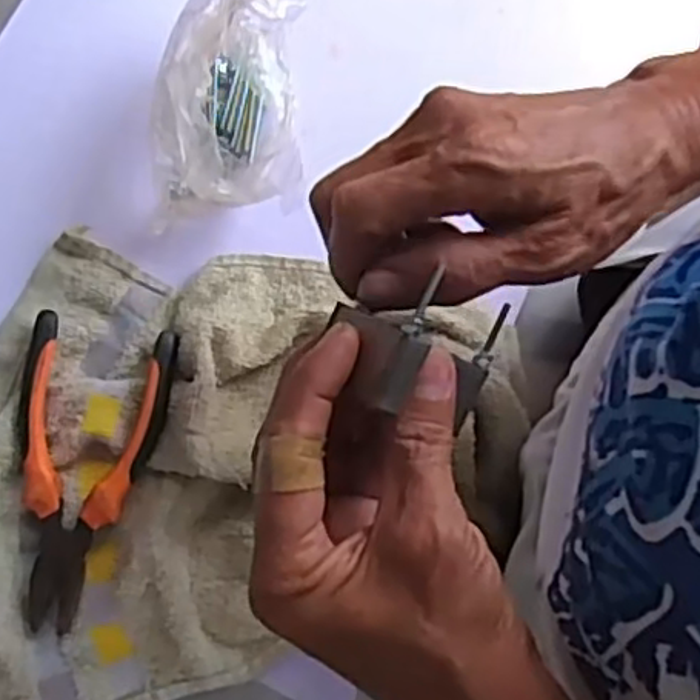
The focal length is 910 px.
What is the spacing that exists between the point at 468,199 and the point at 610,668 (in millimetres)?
162

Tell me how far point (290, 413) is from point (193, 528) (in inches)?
7.23

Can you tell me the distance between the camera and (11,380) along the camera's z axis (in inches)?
17.78

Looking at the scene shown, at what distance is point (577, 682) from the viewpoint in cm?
34.2

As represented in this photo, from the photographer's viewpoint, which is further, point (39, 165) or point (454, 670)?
point (39, 165)

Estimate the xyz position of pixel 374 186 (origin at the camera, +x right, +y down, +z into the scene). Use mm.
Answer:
(7, -54, 304)

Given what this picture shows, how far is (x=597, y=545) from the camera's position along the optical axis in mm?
334

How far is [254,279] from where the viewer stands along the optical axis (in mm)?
481

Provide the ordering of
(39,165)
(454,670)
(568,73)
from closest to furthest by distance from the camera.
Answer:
(454,670) → (39,165) → (568,73)

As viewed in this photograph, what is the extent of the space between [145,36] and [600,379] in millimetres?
325

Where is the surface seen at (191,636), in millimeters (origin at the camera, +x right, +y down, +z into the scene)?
(-78, 138, 447)

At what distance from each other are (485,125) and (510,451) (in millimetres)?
202

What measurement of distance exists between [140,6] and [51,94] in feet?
0.25

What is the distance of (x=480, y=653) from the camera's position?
290 millimetres

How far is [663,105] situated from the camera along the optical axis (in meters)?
0.33

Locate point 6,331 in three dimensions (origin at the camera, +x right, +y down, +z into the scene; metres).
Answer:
(-0.180, -0.009, 0.460)

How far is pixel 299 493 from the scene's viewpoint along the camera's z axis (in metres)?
0.29

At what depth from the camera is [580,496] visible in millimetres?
352

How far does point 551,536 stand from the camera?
1.212 ft

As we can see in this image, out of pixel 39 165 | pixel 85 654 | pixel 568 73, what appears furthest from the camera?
pixel 568 73

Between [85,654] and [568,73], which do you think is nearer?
[85,654]

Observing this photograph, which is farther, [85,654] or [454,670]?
[85,654]
